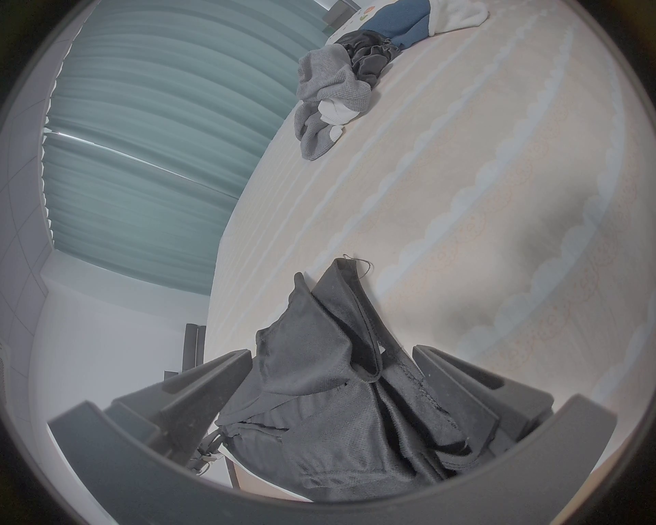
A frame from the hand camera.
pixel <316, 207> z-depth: 0.26 m.
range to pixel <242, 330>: 0.38 m.
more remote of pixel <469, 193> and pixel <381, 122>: Pixel <381, 122>.
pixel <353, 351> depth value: 0.13 m.
